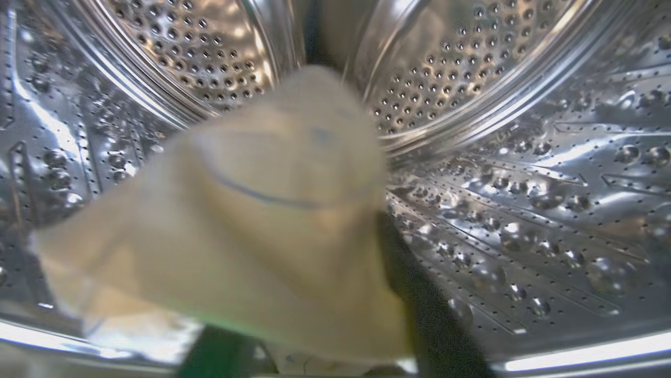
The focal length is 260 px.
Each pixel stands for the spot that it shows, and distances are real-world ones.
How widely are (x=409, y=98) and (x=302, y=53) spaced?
0.384 ft

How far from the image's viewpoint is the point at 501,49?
22.5 cm

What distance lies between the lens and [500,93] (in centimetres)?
24.1

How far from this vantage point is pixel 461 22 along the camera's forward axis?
0.221 meters

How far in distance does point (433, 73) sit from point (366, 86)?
6.6 cm

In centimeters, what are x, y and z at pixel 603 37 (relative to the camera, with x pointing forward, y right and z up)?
(18.5, 20.8, 11.3)

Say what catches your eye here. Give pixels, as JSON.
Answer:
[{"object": "pale yellow garment", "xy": [262, 226]}]

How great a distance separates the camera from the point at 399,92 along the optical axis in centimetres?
26.6

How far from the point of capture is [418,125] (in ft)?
0.925

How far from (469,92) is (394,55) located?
8.3 centimetres

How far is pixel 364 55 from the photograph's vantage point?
240mm

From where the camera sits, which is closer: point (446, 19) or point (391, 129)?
point (446, 19)

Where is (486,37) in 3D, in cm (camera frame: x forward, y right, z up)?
(22.4, 13.5, 12.9)

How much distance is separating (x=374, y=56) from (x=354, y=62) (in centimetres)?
1.9

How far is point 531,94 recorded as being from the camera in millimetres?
229

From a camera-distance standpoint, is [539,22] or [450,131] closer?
[539,22]

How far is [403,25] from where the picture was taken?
0.728ft
